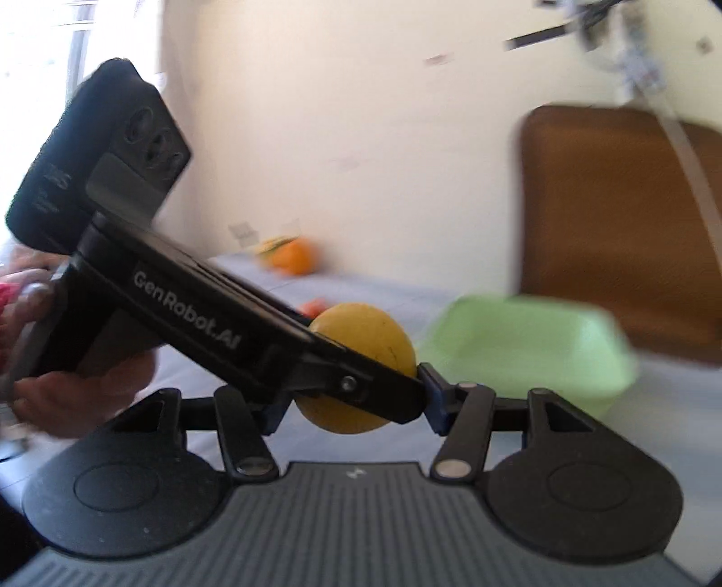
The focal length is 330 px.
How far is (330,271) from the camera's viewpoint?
2.350 feet

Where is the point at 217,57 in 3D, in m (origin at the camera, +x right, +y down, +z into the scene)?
(-0.397, -0.685, 0.757)

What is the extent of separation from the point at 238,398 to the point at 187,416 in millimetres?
16

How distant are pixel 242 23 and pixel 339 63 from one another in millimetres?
399

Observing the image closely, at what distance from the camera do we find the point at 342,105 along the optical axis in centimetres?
58.4

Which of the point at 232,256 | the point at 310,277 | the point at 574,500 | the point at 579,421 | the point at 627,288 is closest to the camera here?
the point at 574,500

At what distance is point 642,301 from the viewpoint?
0.350 meters

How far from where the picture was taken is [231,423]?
72mm

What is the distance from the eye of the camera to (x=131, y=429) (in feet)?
0.208

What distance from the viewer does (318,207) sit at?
69.9 centimetres

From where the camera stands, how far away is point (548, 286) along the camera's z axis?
0.443 m

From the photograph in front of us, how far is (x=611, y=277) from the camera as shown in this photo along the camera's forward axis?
1.231 feet

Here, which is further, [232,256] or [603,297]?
[232,256]

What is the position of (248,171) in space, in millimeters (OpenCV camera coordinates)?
(-269, -307, 806)

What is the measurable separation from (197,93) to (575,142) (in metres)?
1.028

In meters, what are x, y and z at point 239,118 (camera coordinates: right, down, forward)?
(-0.298, -0.452, 0.771)

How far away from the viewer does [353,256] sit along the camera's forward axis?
68.1cm

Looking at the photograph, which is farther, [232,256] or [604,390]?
[232,256]

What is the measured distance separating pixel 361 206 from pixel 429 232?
14.7 centimetres

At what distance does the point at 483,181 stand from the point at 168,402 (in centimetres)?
51.5

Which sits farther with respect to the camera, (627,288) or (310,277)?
(310,277)

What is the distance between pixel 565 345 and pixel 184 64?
3.901 ft

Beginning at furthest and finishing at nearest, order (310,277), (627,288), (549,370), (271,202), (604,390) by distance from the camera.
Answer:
1. (271,202)
2. (310,277)
3. (627,288)
4. (549,370)
5. (604,390)
